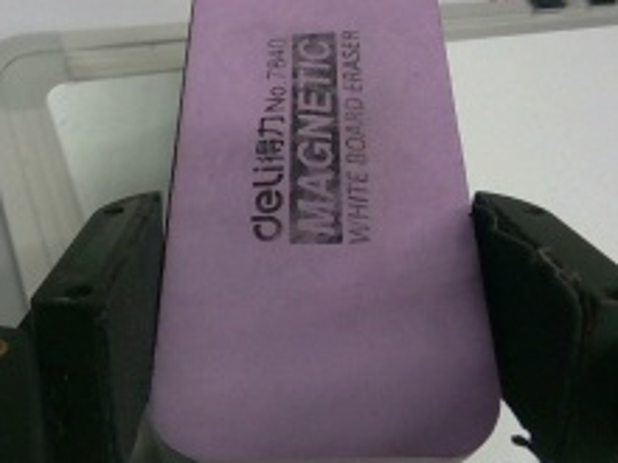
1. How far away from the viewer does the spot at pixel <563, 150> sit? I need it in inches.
8.5 in
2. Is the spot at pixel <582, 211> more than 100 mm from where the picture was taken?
yep
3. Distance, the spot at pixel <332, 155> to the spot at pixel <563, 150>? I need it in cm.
14.9 cm
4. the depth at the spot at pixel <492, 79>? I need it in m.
0.222 m
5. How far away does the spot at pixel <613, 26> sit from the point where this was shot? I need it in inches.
10.6 in
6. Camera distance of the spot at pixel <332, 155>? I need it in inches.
3.7 in
